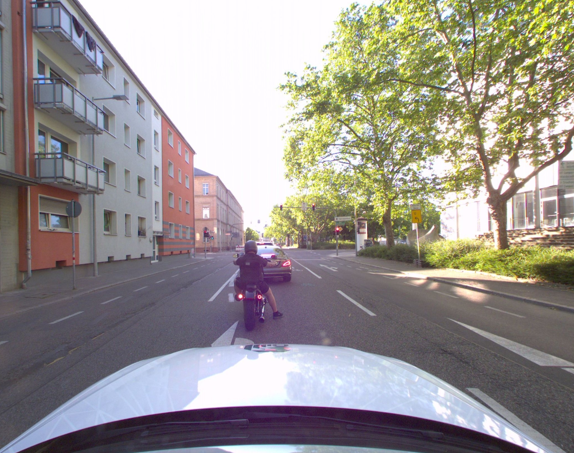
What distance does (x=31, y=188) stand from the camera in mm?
9143

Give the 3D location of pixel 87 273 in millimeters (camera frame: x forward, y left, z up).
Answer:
(12165, 9687, -2262)

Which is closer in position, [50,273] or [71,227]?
[50,273]

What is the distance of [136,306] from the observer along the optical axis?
6.64m

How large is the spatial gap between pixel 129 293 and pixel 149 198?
1237 centimetres

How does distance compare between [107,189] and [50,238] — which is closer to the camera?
[50,238]

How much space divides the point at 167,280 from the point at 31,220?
534 centimetres

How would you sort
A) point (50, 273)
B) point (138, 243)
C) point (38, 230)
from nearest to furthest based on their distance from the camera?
point (38, 230) < point (50, 273) < point (138, 243)

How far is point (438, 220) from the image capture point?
5836 centimetres

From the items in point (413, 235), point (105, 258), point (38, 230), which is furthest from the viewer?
point (413, 235)

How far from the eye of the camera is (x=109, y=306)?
659cm

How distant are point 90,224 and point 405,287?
45.7 ft

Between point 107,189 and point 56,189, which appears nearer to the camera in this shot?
point 56,189

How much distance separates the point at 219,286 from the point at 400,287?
20.8 feet

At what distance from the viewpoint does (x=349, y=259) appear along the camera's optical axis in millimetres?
23115

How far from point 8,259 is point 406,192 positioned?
78.0 ft

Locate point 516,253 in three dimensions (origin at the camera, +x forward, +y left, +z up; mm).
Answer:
(11063, -8569, -1053)

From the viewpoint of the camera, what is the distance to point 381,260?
20.8 meters

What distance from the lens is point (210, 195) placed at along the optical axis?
47855 millimetres

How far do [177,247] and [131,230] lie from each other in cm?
872

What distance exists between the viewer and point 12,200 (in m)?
8.50

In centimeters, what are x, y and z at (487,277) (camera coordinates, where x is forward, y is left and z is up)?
(1090, -750, -192)

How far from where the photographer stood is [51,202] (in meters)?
10.3
